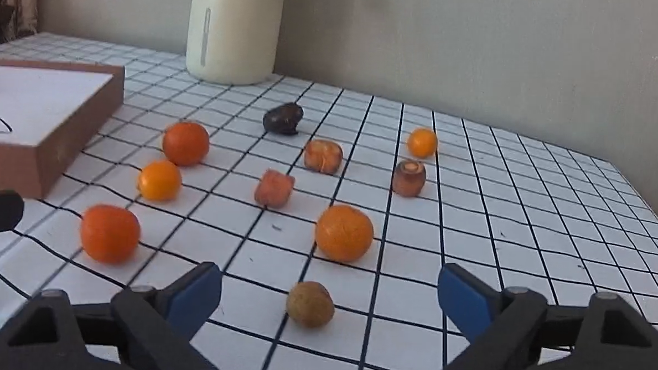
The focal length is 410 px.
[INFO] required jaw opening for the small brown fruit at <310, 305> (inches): 1.1
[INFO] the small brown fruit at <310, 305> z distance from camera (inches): 8.2
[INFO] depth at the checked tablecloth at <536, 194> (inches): 16.8
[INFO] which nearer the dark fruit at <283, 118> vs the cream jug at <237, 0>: dark fruit
